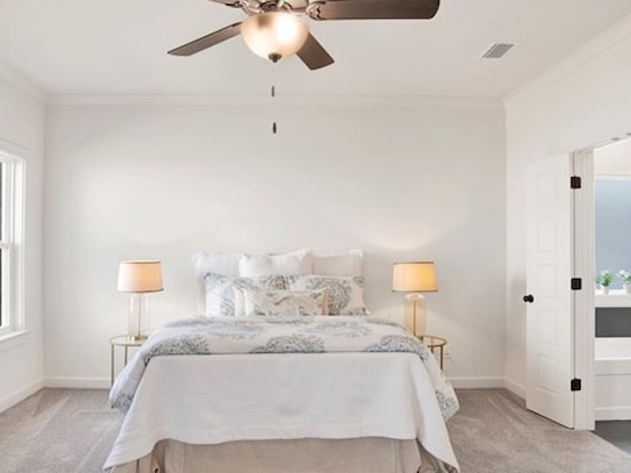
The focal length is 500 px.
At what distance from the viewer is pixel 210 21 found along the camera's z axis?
309cm

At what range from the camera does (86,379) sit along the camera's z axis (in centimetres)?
441

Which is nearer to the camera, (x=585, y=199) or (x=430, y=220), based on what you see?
(x=585, y=199)

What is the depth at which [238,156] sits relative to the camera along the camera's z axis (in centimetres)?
468

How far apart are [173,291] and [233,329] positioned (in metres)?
1.88

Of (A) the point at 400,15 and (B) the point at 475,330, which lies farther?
(B) the point at 475,330

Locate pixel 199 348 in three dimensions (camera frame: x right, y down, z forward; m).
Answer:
(-0.63, 0.61, 2.64)

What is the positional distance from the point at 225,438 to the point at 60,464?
1.11 metres

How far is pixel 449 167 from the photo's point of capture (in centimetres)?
482

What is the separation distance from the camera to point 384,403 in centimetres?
262

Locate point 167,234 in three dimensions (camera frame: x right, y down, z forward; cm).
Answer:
(-139, -2, 458)

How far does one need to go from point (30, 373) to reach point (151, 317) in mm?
1129

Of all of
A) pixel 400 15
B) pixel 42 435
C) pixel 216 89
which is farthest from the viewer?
pixel 216 89

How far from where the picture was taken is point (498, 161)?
4.87 metres

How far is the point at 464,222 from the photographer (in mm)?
4811

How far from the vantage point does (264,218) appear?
184 inches

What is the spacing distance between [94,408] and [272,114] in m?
3.01

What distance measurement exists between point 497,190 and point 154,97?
3336 mm

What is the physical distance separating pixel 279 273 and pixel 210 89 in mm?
1741

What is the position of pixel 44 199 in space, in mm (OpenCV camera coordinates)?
(-2529, -349, 4472)

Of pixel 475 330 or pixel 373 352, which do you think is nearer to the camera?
pixel 373 352

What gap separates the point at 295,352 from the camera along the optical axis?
8.81 ft

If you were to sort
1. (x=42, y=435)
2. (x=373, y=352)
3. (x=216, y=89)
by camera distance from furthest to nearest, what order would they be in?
(x=216, y=89), (x=42, y=435), (x=373, y=352)
